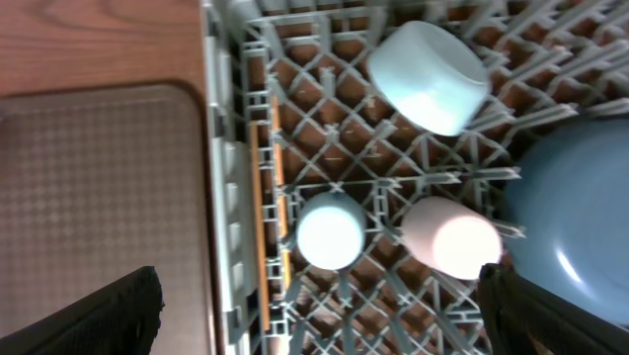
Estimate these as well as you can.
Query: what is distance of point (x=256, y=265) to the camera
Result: 0.363 meters
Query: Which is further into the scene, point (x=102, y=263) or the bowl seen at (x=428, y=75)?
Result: point (x=102, y=263)
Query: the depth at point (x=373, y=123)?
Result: 0.373 meters
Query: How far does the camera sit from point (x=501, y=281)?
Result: 0.084 meters
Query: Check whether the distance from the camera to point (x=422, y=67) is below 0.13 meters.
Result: no
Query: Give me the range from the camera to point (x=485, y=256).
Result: 0.270 meters
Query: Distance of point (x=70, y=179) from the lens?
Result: 0.403 meters
